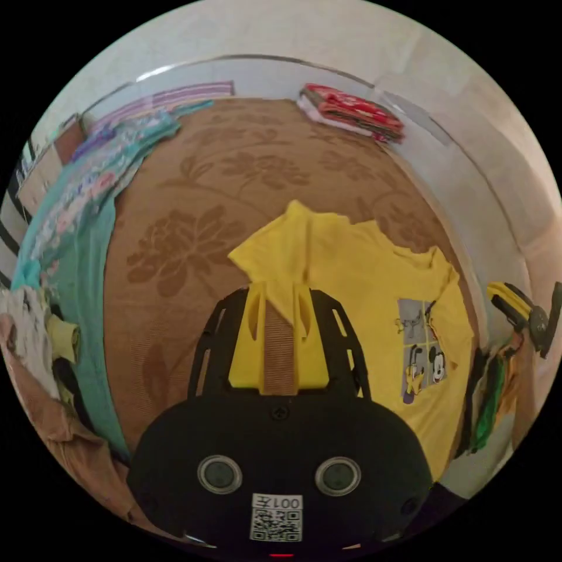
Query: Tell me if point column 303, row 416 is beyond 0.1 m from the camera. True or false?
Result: False
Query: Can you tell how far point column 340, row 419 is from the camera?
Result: 0.044 m
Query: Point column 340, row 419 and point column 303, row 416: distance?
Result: 0.013 m
